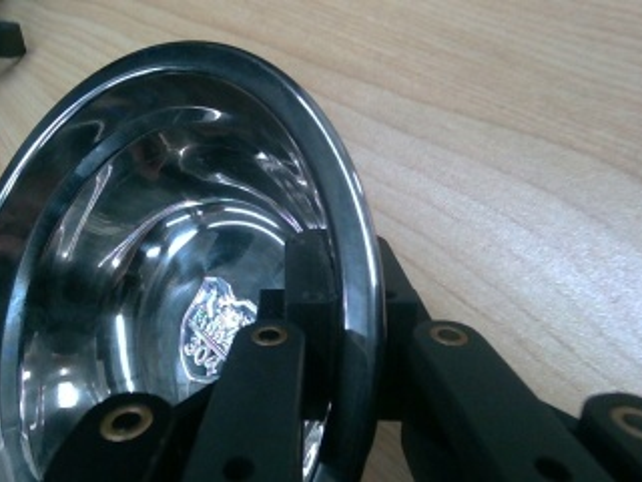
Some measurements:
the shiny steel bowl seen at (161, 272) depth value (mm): 159
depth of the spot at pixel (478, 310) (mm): 120
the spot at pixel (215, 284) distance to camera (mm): 147
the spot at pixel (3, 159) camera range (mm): 261
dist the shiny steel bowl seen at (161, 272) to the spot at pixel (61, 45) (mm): 214
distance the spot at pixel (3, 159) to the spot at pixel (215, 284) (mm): 211
